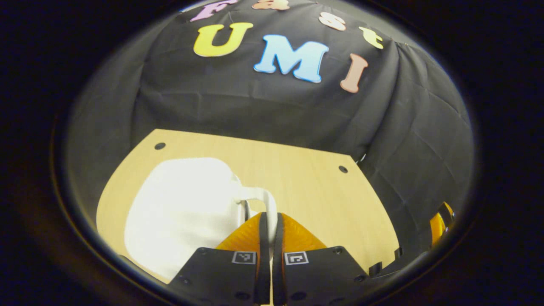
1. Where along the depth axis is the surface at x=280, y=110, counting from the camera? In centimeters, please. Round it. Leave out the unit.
76
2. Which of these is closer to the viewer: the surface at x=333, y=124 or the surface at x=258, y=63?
surface at x=258, y=63
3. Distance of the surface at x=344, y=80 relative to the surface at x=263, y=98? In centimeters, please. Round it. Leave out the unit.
52
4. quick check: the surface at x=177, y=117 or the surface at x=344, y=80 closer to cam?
surface at x=344, y=80
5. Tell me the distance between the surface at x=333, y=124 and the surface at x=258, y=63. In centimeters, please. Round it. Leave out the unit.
63
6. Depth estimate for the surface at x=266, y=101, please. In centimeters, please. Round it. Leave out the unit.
73
